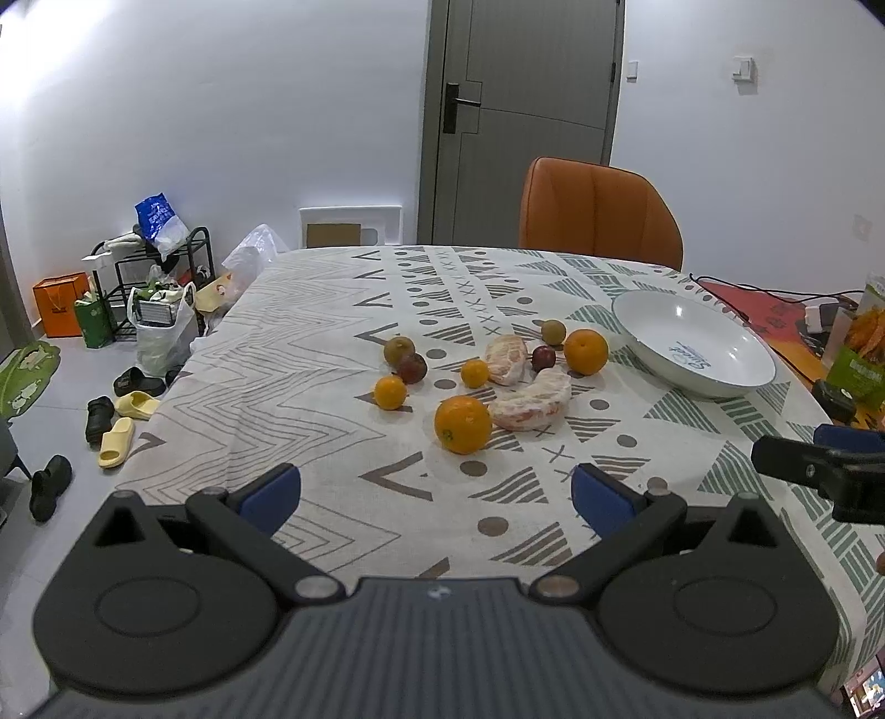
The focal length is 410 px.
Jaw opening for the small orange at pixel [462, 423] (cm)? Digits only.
3.7
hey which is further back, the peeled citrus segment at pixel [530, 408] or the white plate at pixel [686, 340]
white plate
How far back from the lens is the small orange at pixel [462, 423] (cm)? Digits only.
26.4
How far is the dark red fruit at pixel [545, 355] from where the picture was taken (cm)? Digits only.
36.2
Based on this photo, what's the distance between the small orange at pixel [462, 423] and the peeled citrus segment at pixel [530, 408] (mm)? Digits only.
62
